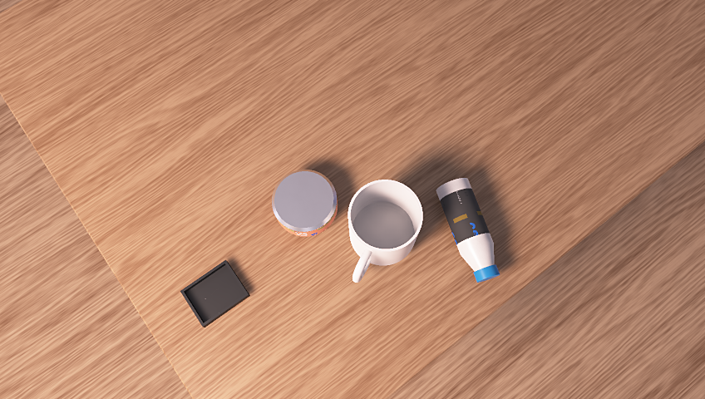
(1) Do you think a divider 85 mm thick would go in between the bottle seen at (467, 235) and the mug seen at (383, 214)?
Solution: Nope
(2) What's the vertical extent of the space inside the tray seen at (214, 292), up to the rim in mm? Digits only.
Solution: 8
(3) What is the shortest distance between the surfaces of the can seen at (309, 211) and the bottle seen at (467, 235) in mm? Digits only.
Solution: 131
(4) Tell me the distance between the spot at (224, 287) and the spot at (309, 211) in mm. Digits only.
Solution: 147
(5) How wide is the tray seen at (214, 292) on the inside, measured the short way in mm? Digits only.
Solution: 49
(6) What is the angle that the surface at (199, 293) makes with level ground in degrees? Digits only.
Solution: 0
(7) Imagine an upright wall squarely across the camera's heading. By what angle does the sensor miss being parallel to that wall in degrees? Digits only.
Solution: 73
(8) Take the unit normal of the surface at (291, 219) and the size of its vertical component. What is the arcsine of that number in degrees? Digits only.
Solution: 89
